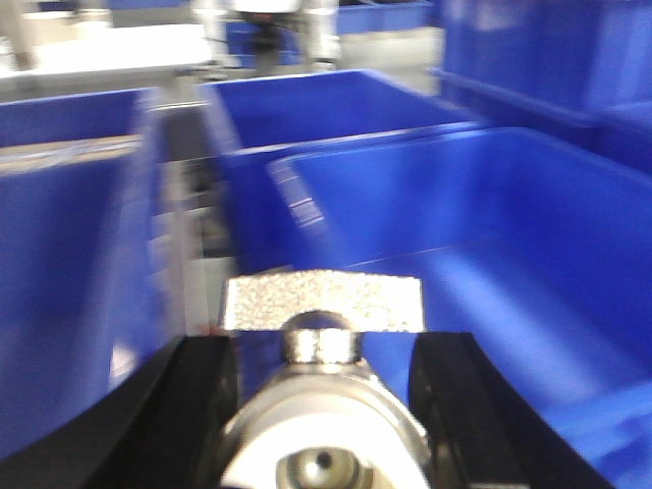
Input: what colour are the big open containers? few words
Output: dark blue
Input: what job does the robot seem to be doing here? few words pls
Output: probably bin picking
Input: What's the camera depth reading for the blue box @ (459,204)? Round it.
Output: Approx. 0.65 meters.
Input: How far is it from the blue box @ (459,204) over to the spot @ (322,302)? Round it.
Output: Approx. 0.59 meters.
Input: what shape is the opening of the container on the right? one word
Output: rectangular
